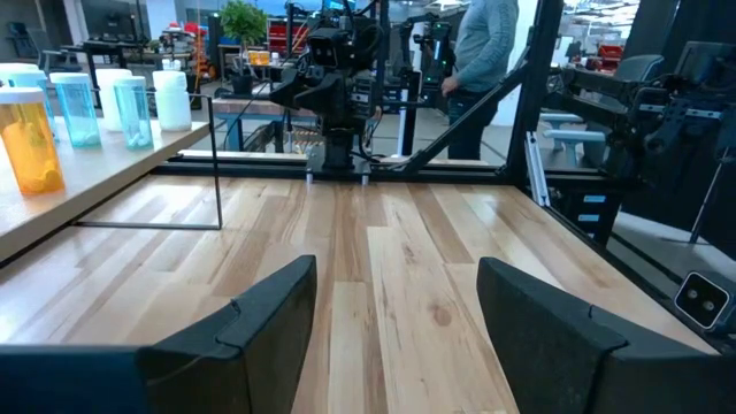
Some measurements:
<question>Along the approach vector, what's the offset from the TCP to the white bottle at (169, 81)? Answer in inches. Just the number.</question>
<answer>12.9</answer>
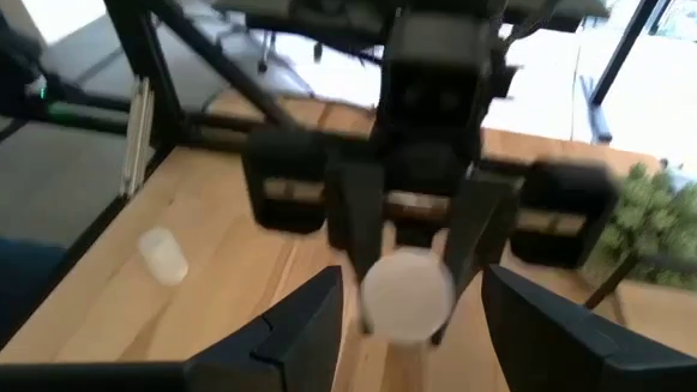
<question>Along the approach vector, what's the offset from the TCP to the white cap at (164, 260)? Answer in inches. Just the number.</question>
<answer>10.0</answer>
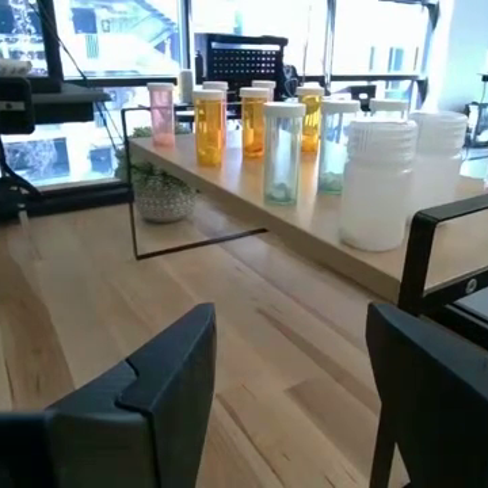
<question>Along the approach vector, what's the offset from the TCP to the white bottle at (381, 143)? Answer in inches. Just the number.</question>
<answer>4.2</answer>
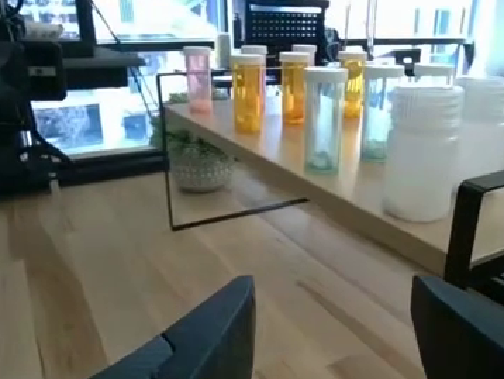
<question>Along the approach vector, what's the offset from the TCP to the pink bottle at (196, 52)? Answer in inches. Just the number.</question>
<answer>14.5</answer>
